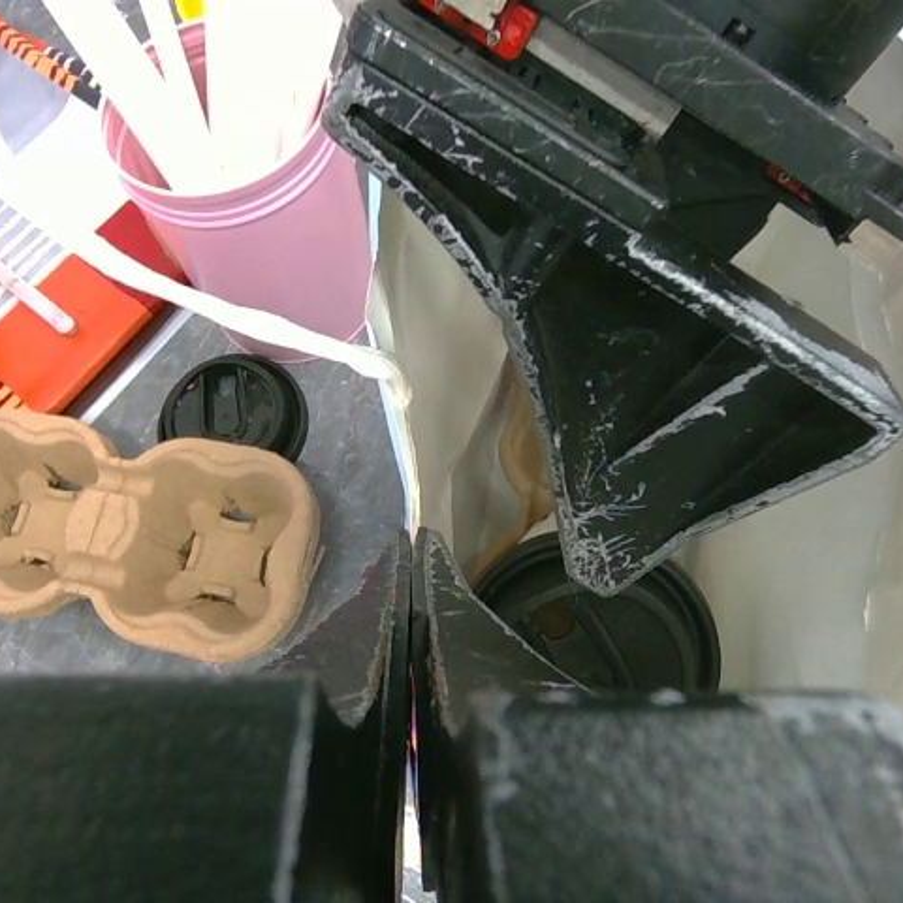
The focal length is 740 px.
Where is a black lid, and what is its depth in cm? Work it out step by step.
Position in the image: (241, 399)
Endpoints: (170, 393), (306, 413)
Size in pixels = sqrt((306 - 170)**2 + (413 - 393)**2) = 137 px
Physical size ~ 8.3 cm
Distance from the camera = focal length * physical size / size in pixels = 740 * 8.3 / 137 = 44.8 cm
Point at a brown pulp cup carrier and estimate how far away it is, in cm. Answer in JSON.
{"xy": [187, 540], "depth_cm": 40.0}
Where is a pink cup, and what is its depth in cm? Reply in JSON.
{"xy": [279, 245], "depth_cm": 35.0}
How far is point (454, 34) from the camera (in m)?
0.118
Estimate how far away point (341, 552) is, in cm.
40.9
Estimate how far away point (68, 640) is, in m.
0.404
